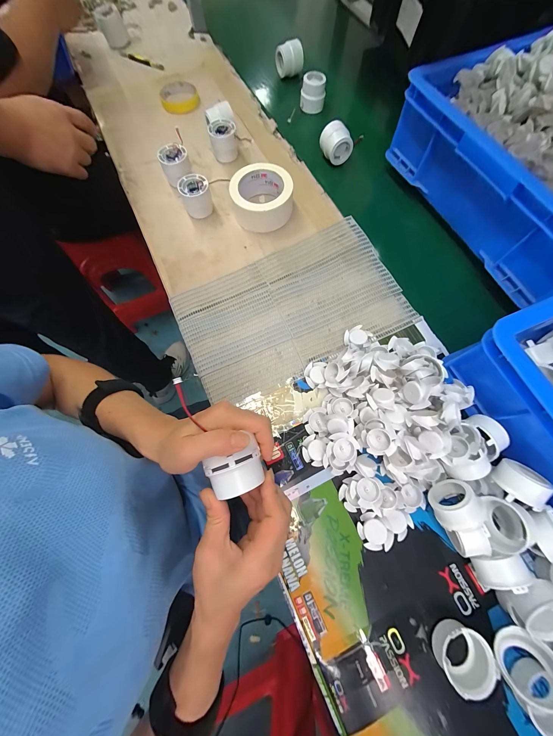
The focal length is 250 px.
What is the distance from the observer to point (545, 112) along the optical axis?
37.9 centimetres

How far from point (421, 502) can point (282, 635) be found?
3.001 feet

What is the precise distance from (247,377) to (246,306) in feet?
0.401

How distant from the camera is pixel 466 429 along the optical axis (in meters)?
0.306

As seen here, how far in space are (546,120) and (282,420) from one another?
1.967 feet

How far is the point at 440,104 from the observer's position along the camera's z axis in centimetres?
38.1

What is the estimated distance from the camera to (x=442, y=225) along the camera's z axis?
567mm

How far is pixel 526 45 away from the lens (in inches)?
16.16

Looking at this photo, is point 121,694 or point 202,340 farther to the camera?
point 202,340

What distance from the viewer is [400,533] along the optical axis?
309 mm

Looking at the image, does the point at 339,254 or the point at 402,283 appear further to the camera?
the point at 402,283

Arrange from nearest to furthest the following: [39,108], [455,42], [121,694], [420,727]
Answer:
[121,694], [420,727], [39,108], [455,42]

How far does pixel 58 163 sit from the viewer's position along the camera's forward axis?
0.406 meters

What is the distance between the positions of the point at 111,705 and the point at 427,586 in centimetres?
32.2

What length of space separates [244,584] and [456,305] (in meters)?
0.700

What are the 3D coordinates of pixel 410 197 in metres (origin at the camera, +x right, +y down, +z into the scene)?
(0.299, -0.382, 0.566)

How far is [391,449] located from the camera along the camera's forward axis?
0.300 m

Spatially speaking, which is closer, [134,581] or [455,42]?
[134,581]

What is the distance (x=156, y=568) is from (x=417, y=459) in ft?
0.931

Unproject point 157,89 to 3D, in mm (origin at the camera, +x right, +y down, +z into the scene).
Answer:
(-291, -680, 617)

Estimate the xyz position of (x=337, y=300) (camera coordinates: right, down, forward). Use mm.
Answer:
(101, -112, 420)

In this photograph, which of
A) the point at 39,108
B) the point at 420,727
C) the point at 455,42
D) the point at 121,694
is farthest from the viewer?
the point at 455,42

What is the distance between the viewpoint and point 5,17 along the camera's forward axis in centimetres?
55.1
